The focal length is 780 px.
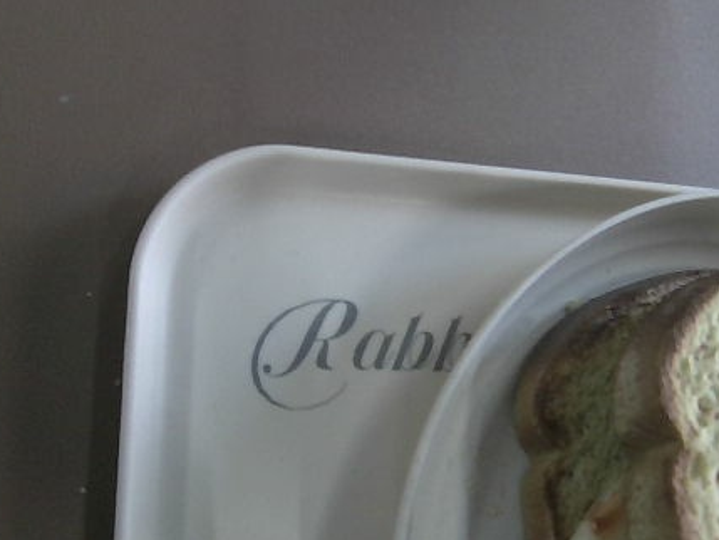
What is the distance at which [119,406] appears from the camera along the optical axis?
0.601ft

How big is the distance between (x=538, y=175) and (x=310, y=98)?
6.5 centimetres

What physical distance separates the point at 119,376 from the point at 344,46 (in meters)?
0.10

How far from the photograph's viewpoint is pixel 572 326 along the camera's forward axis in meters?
0.20

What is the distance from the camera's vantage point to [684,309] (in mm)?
168

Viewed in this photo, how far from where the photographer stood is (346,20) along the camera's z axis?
209mm

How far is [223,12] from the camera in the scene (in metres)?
0.20

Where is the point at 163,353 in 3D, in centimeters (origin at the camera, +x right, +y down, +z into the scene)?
(-4.5, 1.9, 17.9)

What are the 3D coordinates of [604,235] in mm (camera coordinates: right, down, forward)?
(67, -9, 211)

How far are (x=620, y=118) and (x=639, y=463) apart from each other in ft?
0.36

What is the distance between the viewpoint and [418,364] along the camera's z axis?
0.20 meters

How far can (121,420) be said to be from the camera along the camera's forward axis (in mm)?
182

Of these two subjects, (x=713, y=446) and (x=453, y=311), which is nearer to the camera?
(x=713, y=446)

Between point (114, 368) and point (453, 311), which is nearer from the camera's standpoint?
point (114, 368)

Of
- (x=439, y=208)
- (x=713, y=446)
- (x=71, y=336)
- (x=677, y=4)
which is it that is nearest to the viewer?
(x=713, y=446)

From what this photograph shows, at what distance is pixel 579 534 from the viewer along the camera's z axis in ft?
0.58

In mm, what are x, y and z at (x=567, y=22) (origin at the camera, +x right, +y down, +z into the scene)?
(62, -74, 229)

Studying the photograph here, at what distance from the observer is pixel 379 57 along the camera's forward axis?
0.21 meters

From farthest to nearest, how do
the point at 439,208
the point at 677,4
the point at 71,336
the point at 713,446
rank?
the point at 677,4 → the point at 439,208 → the point at 71,336 → the point at 713,446

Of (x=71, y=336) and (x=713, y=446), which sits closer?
(x=713, y=446)

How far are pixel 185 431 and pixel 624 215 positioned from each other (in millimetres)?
127

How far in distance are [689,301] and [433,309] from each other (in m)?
0.06

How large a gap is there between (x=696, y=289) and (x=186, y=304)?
0.381 feet
